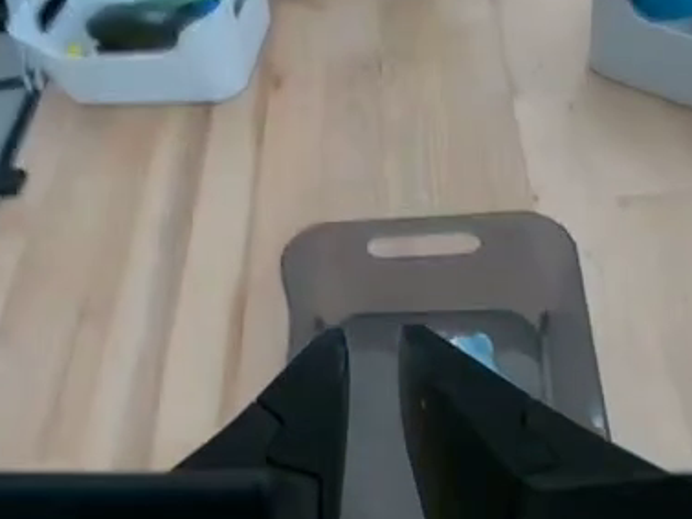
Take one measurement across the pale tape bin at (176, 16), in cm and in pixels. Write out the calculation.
Physical span ≈ 21.7 cm
Endpoints: (12, 35), (266, 7)
Span in pixels = √((266 - 12)² + (35 - 7)²) = 256 px
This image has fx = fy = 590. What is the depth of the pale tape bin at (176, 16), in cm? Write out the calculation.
Distance from the camera = focal length · physical span / span in pixels = 590 · 21.7 / 256 = 50.0 cm
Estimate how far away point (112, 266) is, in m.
0.425
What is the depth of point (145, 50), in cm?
49.6
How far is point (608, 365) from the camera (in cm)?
30.9
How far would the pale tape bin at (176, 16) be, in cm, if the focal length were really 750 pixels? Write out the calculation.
Distance from the camera = focal length · physical span / span in pixels = 750 · 21.7 / 256 = 63.6 cm
